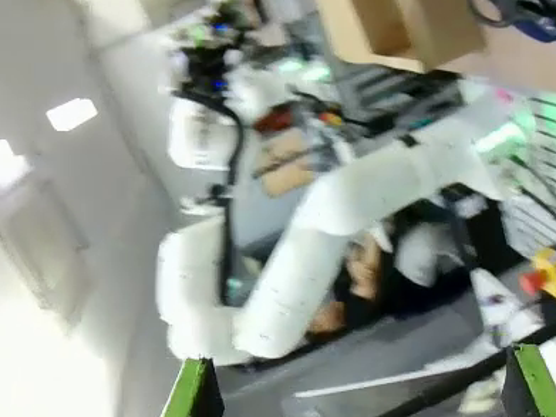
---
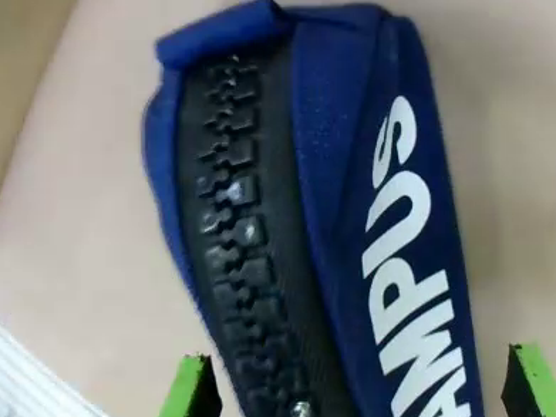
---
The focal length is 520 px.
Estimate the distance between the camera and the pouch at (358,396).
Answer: 12 centimeters.
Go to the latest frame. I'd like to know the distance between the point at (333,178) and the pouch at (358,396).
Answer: 5 centimeters.
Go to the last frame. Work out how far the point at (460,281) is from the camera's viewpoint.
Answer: 17 centimeters.
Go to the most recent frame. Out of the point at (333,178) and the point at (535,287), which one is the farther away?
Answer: The point at (535,287).
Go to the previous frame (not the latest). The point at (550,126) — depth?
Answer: 72 centimeters.
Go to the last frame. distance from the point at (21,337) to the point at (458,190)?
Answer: 25 centimeters.
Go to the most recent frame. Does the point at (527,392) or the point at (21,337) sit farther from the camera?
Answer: The point at (21,337).
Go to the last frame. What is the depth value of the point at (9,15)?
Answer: 15 centimeters.
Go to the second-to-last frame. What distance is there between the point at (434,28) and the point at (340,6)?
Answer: 25 centimeters.
